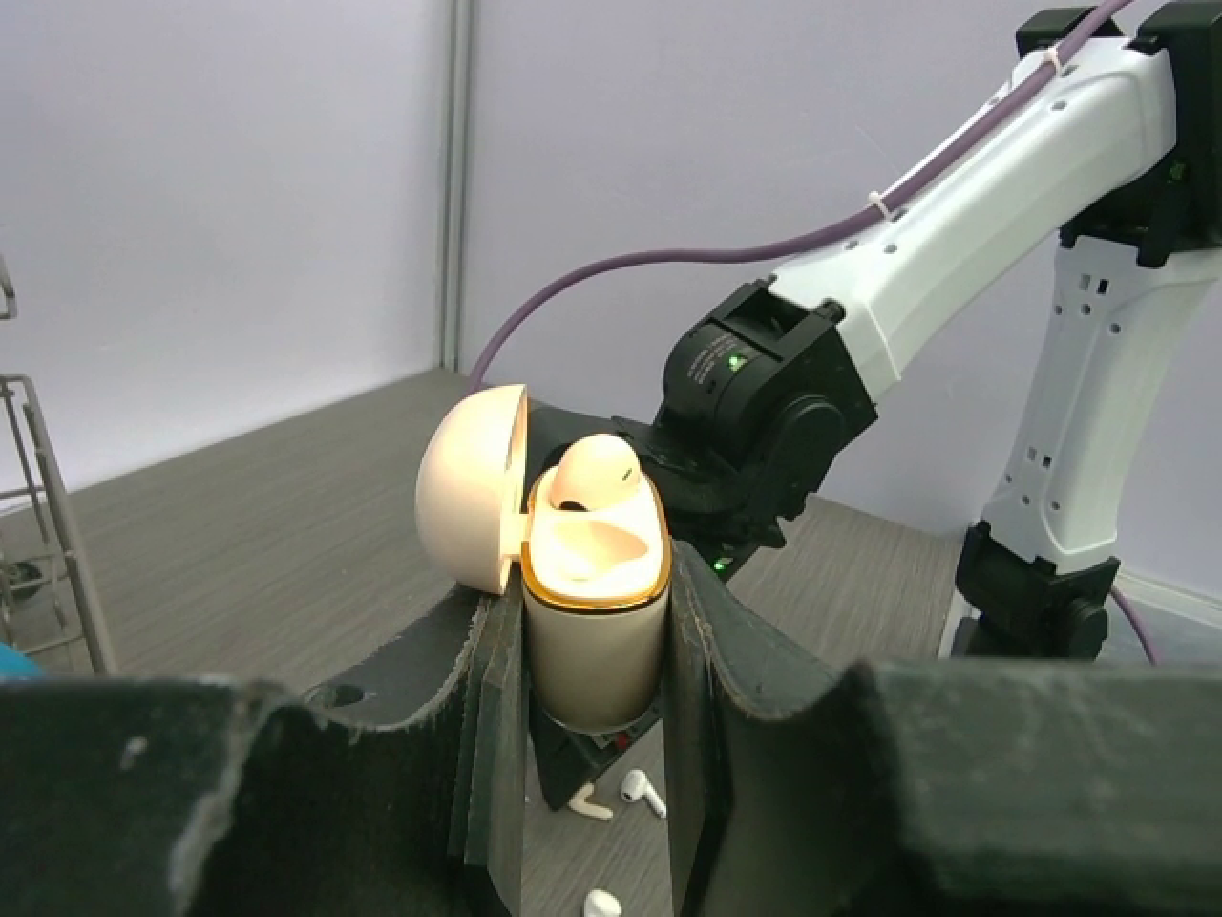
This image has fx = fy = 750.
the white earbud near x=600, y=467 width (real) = 1.4 centimetres
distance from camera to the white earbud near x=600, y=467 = 12.5 centimetres
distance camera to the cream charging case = 10.8 centimetres
